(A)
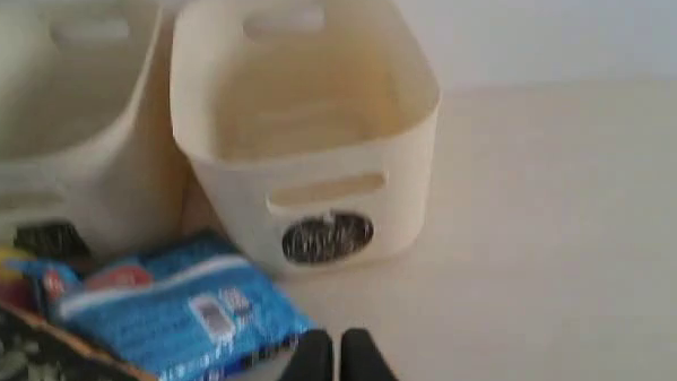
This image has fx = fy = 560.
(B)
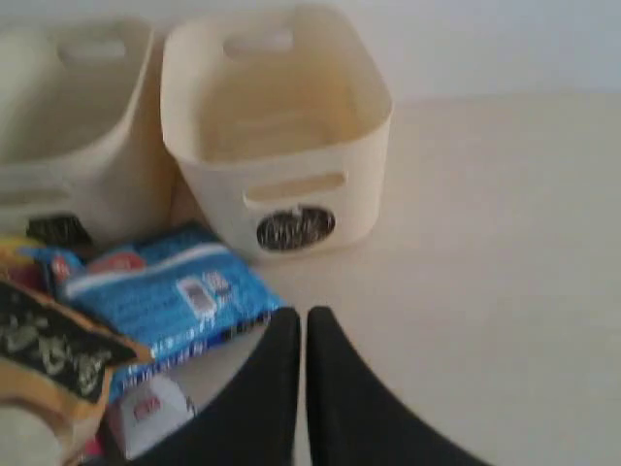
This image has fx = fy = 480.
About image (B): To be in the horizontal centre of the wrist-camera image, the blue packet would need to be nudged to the right.
